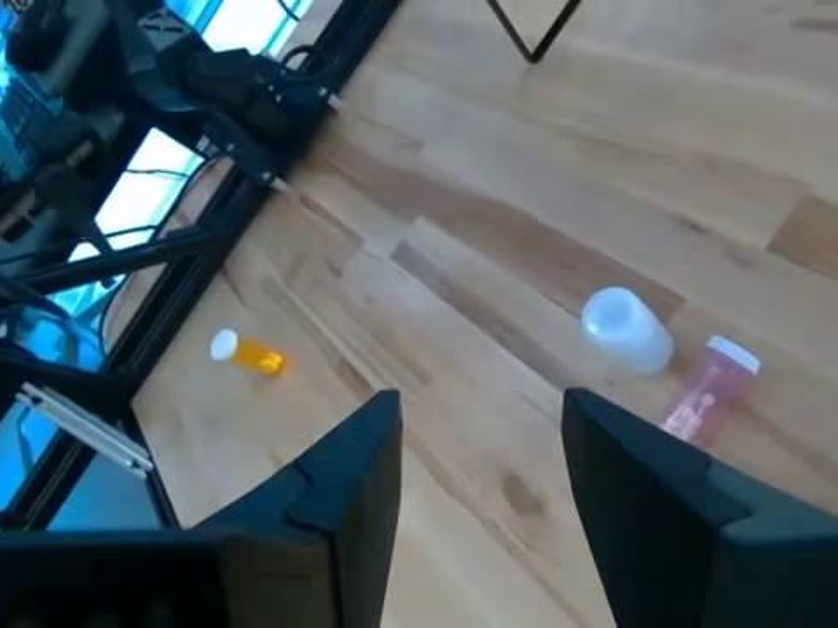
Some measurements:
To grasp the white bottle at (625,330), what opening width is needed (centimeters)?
Roughly 3.0 cm.
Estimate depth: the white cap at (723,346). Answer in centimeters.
Depth: 28.7 cm.
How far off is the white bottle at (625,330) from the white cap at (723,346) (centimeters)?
It's about 5.3 cm.
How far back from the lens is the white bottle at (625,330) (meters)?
That's 0.281 m.
